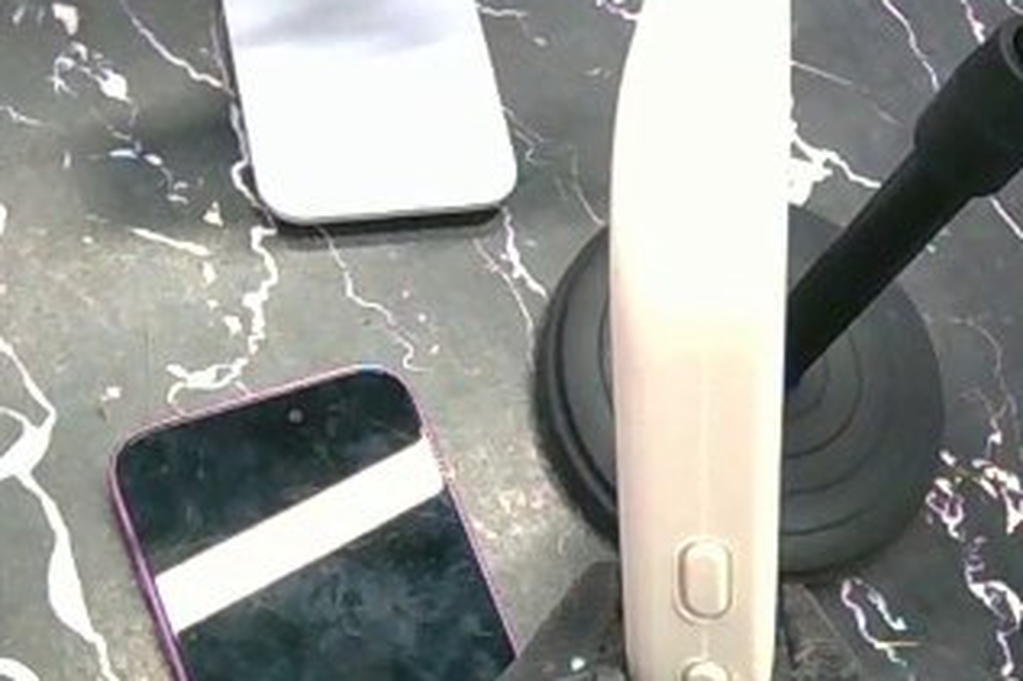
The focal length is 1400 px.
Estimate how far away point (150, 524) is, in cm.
30.7
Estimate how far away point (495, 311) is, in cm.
36.1
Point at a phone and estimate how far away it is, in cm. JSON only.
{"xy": [317, 582], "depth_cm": 31.6}
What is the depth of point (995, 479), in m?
0.397
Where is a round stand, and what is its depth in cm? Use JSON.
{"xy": [866, 405], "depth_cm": 37.5}
